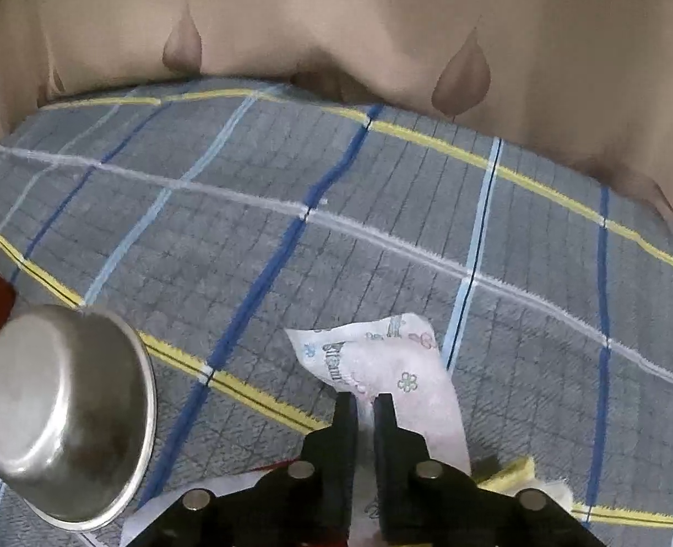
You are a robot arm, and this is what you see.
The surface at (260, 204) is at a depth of 0.210 m.
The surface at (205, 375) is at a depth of 0.148 m.
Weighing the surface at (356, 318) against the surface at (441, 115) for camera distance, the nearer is the surface at (356, 318).
